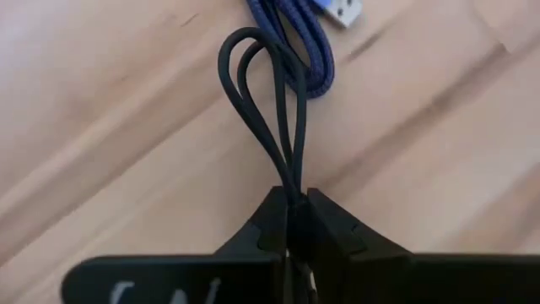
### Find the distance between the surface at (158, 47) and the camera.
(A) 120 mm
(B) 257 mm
(A) 120 mm

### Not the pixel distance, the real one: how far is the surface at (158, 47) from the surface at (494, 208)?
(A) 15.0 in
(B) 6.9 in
(B) 6.9 in

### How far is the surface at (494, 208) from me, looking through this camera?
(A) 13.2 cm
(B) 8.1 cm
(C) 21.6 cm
(A) 13.2 cm

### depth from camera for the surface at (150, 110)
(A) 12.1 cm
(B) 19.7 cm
(A) 12.1 cm

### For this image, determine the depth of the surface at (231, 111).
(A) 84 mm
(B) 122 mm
(B) 122 mm

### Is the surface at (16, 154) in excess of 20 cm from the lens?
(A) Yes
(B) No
(B) No

